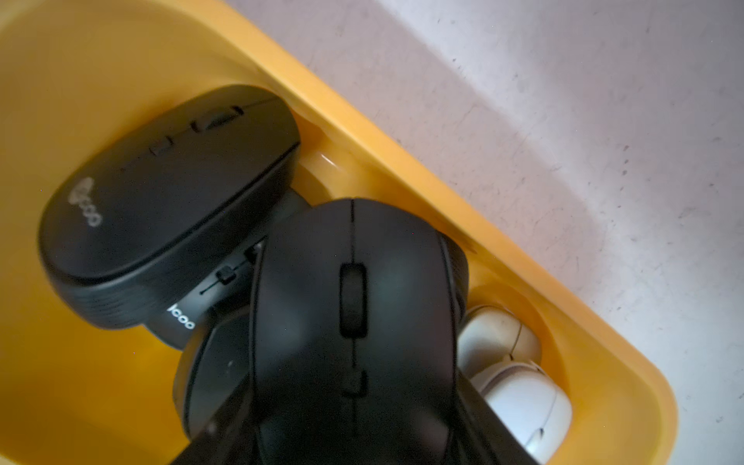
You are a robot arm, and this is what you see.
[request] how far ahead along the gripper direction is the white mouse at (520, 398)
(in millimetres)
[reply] It's 10 millimetres.
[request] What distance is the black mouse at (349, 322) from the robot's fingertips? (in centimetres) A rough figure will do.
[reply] Around 3 centimetres to the black mouse at (349, 322).
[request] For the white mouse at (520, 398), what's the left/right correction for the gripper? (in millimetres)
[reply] About 69 millimetres to the right.
